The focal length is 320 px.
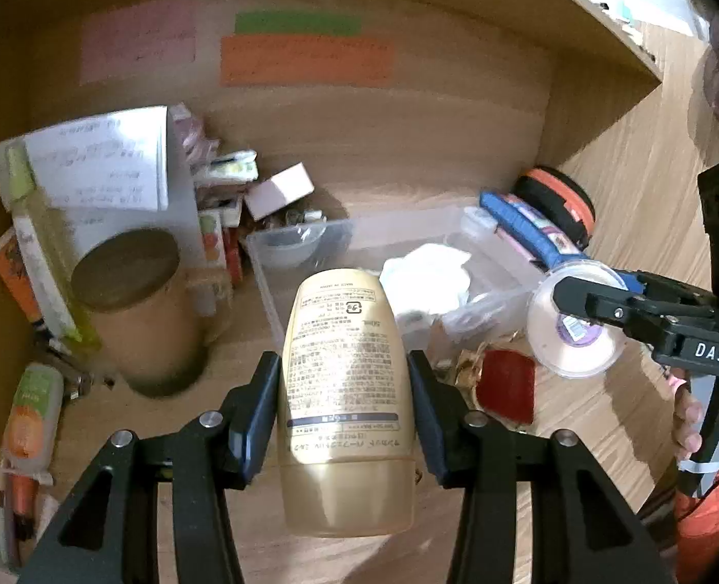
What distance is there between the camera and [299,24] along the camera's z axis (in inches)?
9.90

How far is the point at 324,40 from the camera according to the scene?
0.274 m

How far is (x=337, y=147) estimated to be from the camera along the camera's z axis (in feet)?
1.215

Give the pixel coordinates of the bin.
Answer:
[263, 261]

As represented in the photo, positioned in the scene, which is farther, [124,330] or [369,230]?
[369,230]

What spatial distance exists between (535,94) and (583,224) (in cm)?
23.6

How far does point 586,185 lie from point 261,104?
49.4 centimetres

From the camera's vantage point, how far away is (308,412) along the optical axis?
0.093 metres

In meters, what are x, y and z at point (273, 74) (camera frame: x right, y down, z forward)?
(-0.094, -0.244, 0.284)

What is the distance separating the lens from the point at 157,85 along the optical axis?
237 mm

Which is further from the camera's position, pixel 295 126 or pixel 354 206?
pixel 354 206

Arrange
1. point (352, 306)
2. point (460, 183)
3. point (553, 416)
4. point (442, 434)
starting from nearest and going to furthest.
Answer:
point (442, 434), point (352, 306), point (553, 416), point (460, 183)

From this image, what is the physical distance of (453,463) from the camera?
0.067 meters

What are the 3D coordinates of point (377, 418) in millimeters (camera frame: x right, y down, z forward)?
(6, 38, 90)

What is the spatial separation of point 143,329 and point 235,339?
0.114 meters

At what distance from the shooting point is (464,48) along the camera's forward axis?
1.055 ft

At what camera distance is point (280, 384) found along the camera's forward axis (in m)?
0.105

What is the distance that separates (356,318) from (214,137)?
0.317m
